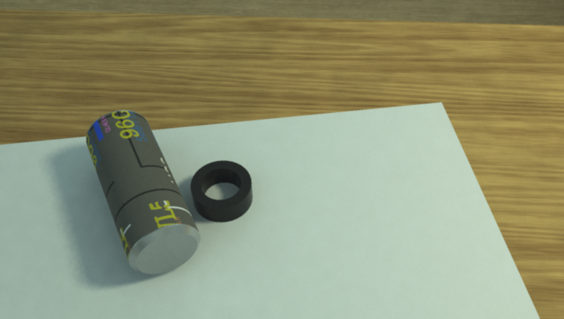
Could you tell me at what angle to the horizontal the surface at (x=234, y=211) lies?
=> 90°
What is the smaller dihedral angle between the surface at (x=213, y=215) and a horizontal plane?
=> 90°
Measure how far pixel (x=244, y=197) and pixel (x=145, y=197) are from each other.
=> 0.079 m
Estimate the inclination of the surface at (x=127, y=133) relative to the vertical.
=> 78°
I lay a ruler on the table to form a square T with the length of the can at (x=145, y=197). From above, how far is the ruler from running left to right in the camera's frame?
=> 26°
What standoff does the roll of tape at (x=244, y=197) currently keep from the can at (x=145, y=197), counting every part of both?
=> 0.010 m
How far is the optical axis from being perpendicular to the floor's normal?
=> 50°
